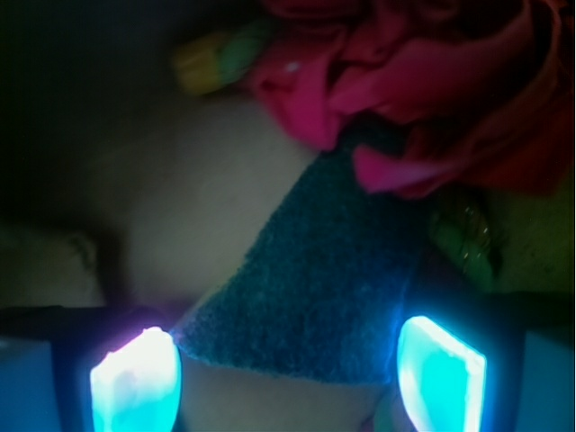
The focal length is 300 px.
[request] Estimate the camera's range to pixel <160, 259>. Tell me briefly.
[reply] The depth of pixel <160, 259> is 98 mm.
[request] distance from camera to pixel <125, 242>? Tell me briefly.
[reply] The camera sees pixel <125, 242> at a depth of 98 mm.
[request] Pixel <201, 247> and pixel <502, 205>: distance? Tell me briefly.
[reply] The direct distance between pixel <201, 247> and pixel <502, 205> works out to 96 mm.
